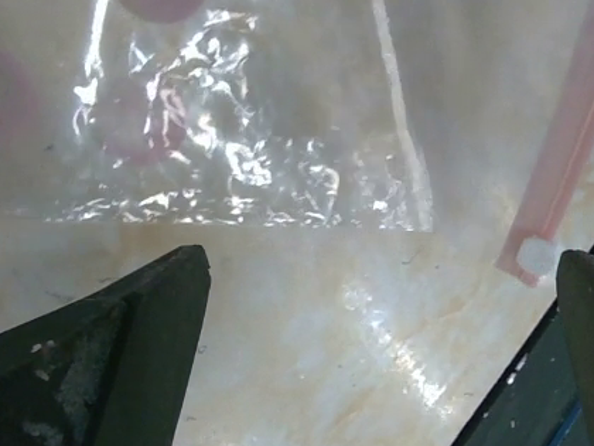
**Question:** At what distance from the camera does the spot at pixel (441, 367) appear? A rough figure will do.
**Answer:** 0.27 m

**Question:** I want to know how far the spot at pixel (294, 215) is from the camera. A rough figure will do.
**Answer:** 0.21 m

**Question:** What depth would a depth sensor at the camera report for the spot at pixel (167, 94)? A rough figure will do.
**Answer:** 0.18 m

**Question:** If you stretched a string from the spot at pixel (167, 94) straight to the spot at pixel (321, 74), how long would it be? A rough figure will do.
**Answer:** 0.05 m

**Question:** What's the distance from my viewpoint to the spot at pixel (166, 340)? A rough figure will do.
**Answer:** 0.13 m

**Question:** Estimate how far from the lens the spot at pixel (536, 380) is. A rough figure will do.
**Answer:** 0.30 m

